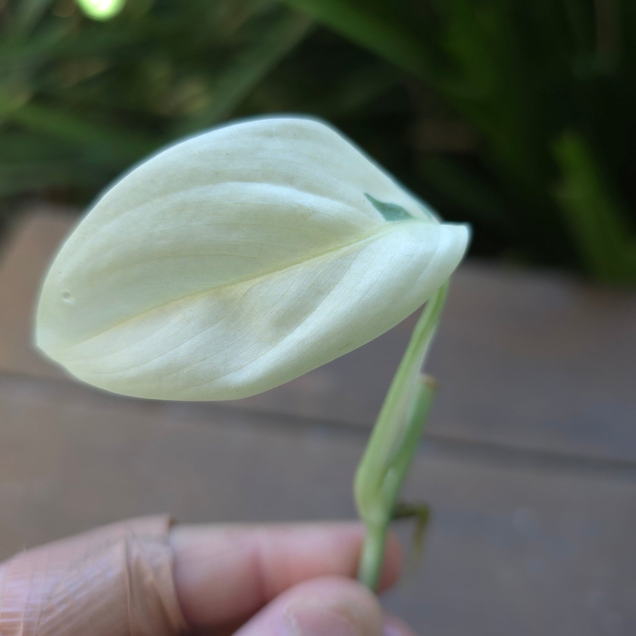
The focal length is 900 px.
The span of the plant cutting at pixel (255, 283) from edge to edge is 53 millimeters.
In terms of distance to the camera, between the green stem at pixel (394, 441) and the plant cutting at pixel (255, 283) the larger belongs to the green stem.
In real life, the green stem at pixel (394, 441) is about 52 millimeters long.
The distance of the green stem at pixel (394, 441) from the plant cutting at pixel (255, 283) is about 42 millimeters.
The breadth of the green stem at pixel (394, 441) is about 8 millimeters.
